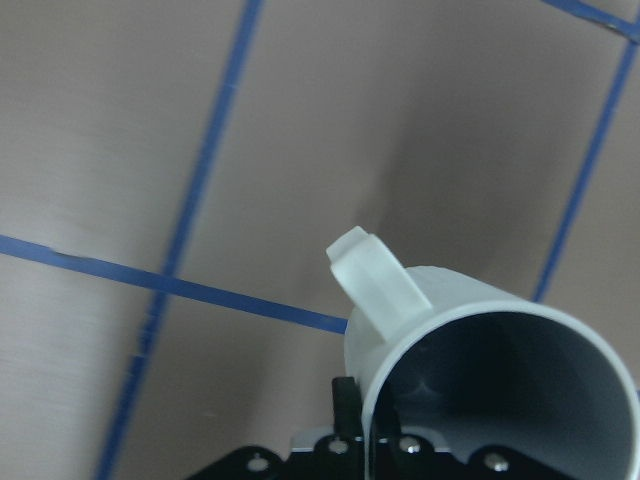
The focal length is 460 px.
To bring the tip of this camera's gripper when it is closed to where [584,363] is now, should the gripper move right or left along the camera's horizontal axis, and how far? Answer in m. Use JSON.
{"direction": "right", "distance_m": 0.072}

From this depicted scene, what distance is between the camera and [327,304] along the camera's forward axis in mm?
295

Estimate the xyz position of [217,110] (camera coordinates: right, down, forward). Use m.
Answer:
(-0.061, -0.076, 0.268)

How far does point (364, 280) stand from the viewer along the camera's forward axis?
0.138 metres

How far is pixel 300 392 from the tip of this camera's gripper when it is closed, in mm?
148

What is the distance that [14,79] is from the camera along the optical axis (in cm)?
24.8

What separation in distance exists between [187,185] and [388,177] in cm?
12.2

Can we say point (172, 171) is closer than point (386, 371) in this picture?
No

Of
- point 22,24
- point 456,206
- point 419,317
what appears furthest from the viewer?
point 456,206

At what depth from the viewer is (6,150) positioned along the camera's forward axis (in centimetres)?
25.1

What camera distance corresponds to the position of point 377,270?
138mm

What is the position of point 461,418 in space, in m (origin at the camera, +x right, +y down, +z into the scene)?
(0.064, 0.081, 0.213)

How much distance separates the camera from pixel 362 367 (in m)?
0.153

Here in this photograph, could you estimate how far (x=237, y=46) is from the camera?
0.872 feet

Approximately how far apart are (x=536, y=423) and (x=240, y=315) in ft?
0.568

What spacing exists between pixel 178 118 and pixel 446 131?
164mm

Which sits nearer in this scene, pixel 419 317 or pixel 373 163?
pixel 419 317

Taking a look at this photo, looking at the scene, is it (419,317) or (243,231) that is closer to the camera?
(419,317)

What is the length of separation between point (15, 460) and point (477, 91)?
360 millimetres

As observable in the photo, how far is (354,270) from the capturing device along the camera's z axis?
140 millimetres

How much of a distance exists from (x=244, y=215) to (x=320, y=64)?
10.1 cm

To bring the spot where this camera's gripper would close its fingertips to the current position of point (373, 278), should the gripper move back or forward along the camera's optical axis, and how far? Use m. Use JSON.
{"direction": "back", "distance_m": 0.023}

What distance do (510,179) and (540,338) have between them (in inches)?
6.30

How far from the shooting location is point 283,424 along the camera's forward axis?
0.986 feet

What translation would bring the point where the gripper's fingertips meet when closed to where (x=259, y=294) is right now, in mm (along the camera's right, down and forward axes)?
(-51, -25, 126)

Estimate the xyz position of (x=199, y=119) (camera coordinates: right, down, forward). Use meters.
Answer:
(-0.071, -0.070, 0.267)

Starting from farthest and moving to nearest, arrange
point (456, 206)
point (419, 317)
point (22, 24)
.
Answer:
point (456, 206) > point (22, 24) > point (419, 317)
